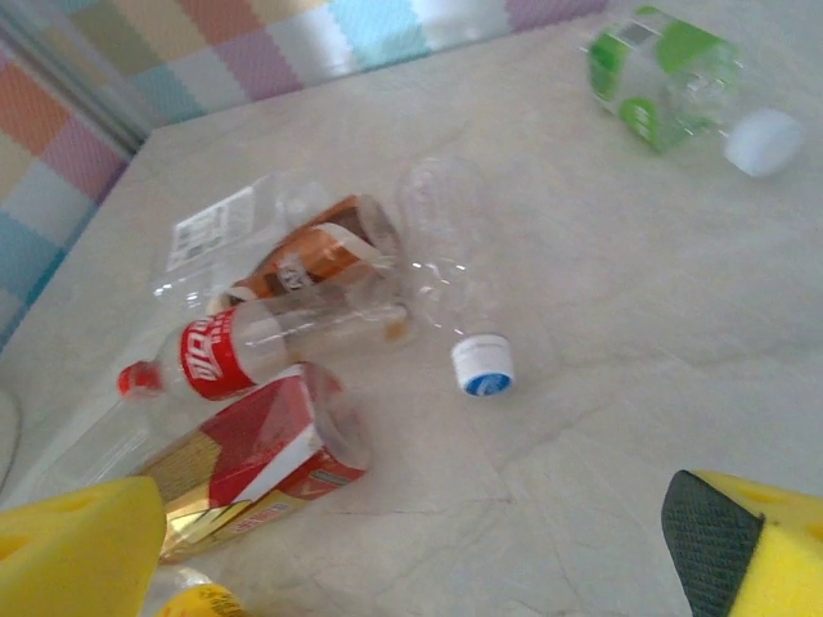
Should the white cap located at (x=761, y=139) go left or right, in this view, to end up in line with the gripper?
left
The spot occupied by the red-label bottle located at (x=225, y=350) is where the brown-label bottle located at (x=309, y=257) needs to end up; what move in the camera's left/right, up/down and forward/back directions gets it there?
0.051 meters left, 0.062 meters down, 0.018 meters back
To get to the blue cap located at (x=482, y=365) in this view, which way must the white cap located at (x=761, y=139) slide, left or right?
left
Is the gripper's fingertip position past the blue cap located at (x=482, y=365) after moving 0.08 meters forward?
no
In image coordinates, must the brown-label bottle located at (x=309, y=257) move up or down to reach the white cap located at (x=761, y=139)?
up
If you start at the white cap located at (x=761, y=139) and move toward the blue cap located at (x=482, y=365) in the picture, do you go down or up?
down
